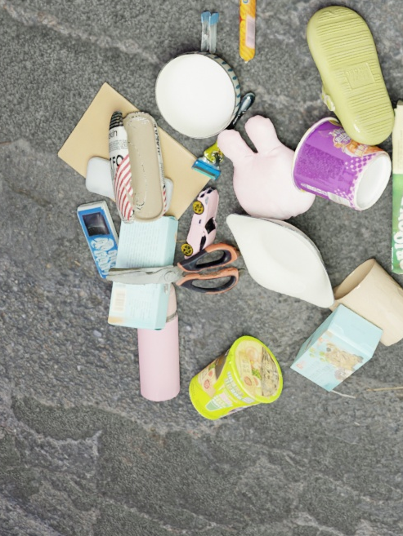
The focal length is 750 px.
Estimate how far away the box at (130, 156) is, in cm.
108.8
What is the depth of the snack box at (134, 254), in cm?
113.1
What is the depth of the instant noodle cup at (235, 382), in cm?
120.0
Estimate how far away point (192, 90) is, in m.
1.01
